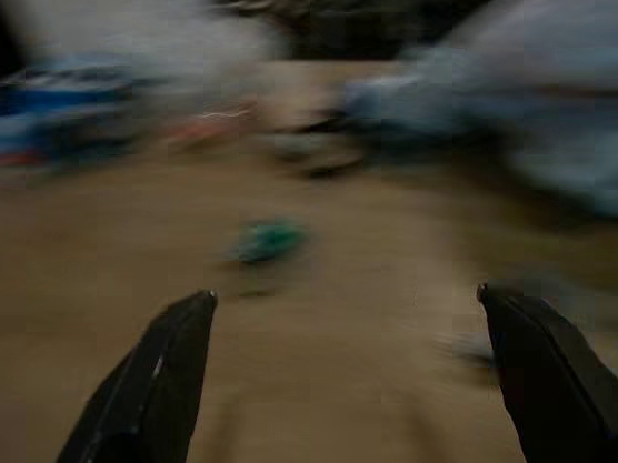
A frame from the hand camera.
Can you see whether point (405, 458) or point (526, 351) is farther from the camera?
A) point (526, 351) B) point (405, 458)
B

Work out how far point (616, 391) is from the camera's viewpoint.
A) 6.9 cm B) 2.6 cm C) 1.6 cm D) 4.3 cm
A

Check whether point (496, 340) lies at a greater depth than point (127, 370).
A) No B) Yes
B

